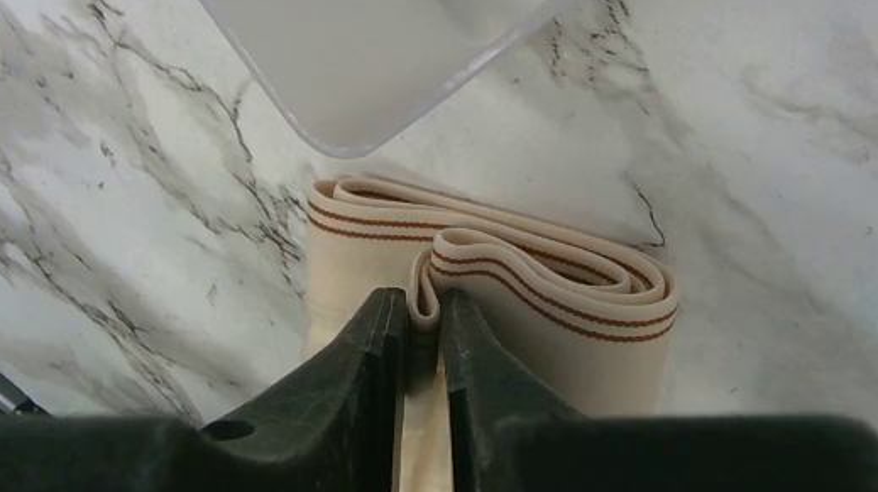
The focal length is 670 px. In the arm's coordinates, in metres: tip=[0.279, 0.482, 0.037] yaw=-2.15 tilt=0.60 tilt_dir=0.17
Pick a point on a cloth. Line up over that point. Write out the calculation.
Cloth: pixel (584, 308)
Spot straight below the gripper: (425, 303)
Offset right in the image ≈ 0.036 m
Offset up in the image ≈ 0.009 m
Image right, in the arm's axes = (cos(yaw), sin(yaw)) = (cos(-2.15), sin(-2.15)) = (-0.547, -0.837)
Image up, in the arm's axes = (-sin(yaw), cos(yaw)) = (0.837, -0.547)
Move = offset right · image right + offset up · image up = 0.036 · (-0.547, -0.837) + 0.009 · (0.837, -0.547) = (-0.012, -0.035) m
Target = tip + move = (0.279, 0.482) + (-0.012, -0.035) = (0.267, 0.447) m
Distance to move = √((-0.012)² + (-0.035)²) = 0.037 m
Lined up already (within 0.02 m)? 0.037 ≥ 0.02, so no
